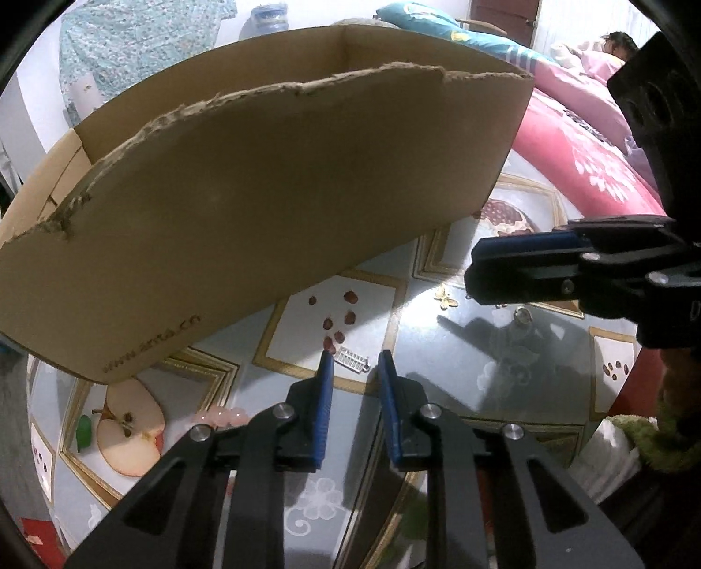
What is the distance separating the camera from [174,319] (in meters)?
0.103

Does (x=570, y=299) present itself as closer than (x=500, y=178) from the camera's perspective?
Yes

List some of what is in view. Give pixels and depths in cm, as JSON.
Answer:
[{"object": "cardboard box", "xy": [264, 175], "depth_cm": 7.5}, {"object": "small silver hair clip", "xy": [351, 361], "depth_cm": 12.5}, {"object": "patterned worktop", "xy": [462, 351], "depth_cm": 12.8}]

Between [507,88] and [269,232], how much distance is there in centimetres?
12.6

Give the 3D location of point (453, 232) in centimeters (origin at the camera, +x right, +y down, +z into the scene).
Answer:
(6.6, -3.4, 16.4)

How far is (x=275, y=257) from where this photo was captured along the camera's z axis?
109 mm

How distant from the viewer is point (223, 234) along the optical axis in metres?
0.085

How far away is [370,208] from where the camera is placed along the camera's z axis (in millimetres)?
115

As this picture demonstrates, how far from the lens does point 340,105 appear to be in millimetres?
67

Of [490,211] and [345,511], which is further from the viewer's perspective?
[490,211]

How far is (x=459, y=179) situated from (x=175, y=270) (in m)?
0.139

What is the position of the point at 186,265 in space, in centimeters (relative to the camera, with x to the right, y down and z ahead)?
(-5.9, -0.8, 8.5)

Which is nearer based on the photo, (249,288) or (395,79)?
(395,79)

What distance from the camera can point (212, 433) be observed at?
0.215 feet

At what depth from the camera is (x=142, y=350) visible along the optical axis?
0.340 ft

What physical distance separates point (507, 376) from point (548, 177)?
22.0cm

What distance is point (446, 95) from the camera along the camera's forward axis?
7.9 cm

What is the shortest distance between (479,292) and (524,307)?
6.5cm
